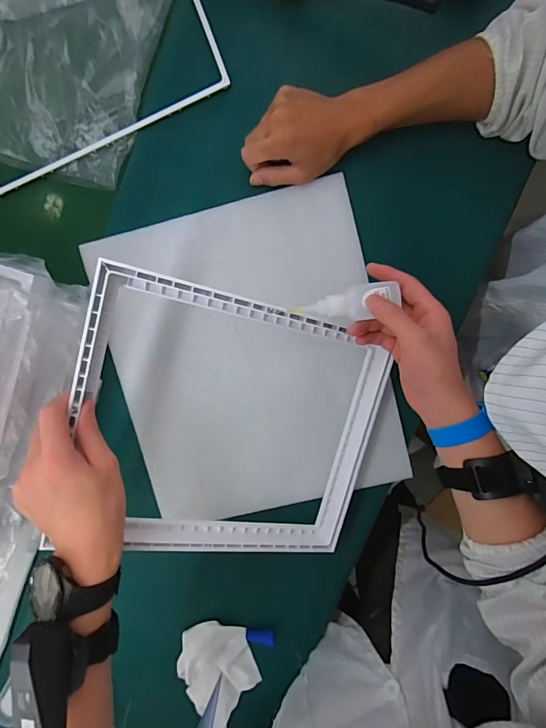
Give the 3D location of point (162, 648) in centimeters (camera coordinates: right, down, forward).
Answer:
(-15.5, 39.6, 55.6)

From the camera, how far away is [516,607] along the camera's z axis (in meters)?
0.329

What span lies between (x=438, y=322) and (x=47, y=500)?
0.367m

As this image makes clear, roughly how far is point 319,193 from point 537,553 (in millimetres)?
408

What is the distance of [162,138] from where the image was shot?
0.467 m

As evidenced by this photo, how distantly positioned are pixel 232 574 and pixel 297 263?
1.444 ft

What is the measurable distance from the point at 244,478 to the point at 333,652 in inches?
9.24

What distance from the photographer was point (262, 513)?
51.1 centimetres

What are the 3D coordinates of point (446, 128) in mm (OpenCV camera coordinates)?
(199, -270, 458)

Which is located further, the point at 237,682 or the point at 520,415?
the point at 237,682

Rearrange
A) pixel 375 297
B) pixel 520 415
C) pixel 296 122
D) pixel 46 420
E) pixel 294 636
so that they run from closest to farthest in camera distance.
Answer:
pixel 520 415, pixel 46 420, pixel 375 297, pixel 296 122, pixel 294 636

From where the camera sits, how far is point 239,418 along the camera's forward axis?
49.8 cm

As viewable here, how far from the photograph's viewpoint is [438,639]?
0.446 metres

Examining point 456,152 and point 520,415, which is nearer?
point 520,415

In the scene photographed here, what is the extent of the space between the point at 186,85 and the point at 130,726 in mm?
805

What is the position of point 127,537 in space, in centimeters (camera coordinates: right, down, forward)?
(-14.5, 17.3, 39.8)

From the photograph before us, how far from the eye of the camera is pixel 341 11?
0.438m

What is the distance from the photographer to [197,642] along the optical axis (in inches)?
20.84

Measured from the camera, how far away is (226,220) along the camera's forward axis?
18.43 inches

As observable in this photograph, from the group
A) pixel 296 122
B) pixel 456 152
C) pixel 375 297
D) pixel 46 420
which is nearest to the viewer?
pixel 46 420

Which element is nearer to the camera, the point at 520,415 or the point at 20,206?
the point at 520,415

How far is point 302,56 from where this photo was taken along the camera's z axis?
446 millimetres

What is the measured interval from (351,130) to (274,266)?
0.162 m
